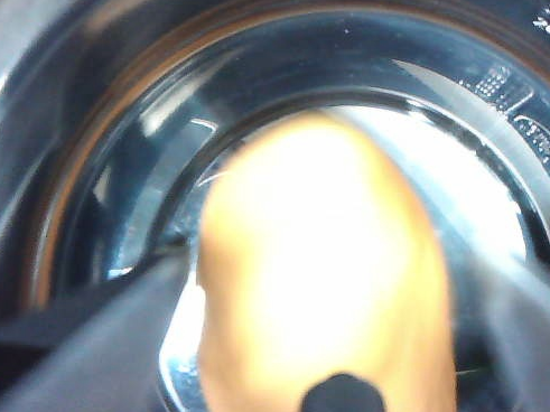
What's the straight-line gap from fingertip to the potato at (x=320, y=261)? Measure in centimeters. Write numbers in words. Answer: Four centimetres.
